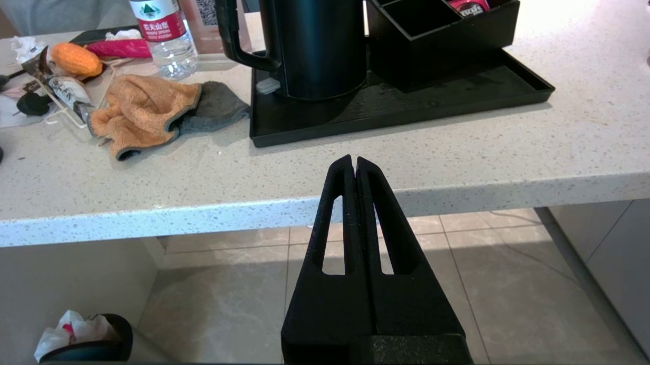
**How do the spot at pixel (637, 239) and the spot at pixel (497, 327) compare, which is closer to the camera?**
The spot at pixel (637, 239)

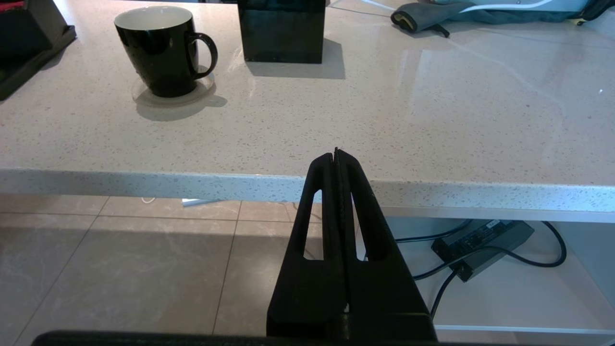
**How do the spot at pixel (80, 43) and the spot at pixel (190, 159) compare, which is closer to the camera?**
The spot at pixel (190, 159)

